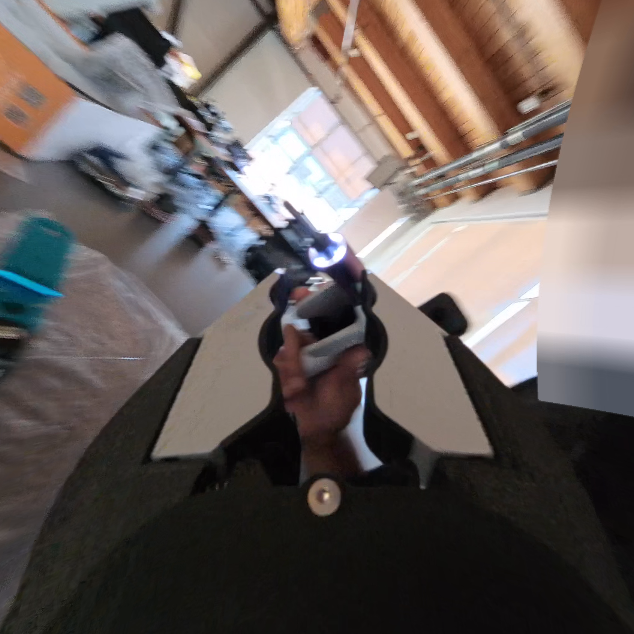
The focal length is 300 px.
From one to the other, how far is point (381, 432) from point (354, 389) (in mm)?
188

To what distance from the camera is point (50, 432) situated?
176 millimetres

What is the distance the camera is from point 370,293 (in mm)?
120

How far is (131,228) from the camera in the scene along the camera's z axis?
0.404 m

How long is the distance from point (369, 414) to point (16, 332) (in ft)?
0.532

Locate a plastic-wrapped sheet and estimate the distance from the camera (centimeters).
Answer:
(66, 370), 20.6 centimeters

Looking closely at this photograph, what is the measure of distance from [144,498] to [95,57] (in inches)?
25.88

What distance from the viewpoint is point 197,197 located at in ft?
13.494

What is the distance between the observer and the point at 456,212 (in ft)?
15.653

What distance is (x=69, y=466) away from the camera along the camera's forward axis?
17.3cm

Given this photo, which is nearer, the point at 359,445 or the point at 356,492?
the point at 356,492

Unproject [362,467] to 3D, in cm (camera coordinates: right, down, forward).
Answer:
(4.8, 15.2, 31.2)

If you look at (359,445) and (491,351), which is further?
(491,351)

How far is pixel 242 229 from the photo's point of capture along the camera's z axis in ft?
16.262

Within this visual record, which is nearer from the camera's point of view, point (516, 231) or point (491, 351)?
point (491, 351)

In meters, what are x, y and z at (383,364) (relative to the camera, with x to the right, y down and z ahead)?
(0.019, 0.013, 0.083)

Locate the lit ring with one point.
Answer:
[327,253]

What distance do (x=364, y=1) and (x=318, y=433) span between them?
5.567 metres

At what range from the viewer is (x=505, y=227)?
3330mm
